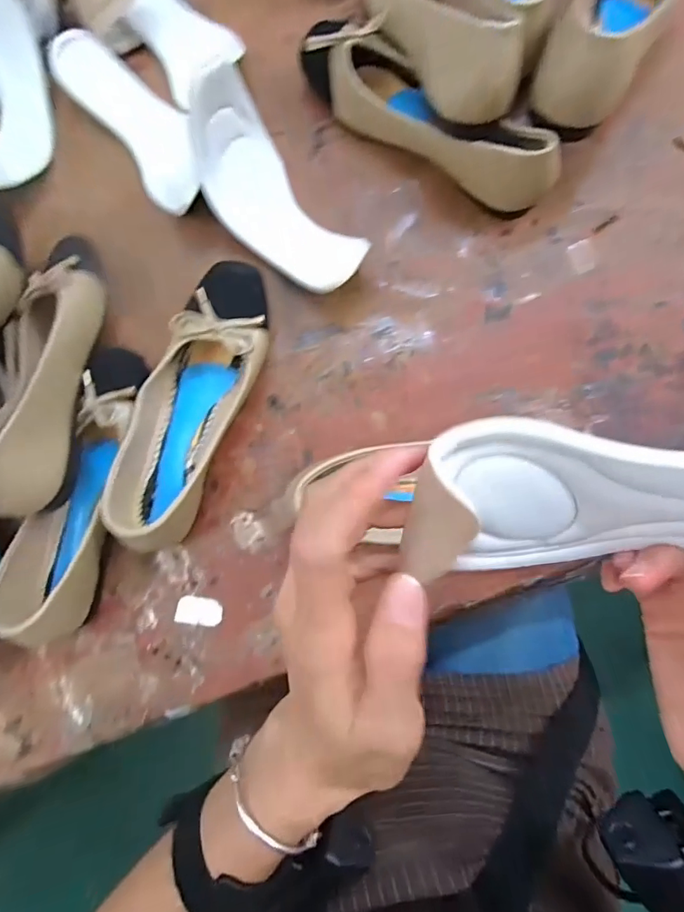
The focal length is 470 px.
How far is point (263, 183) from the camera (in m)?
0.344
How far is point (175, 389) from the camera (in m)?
0.357
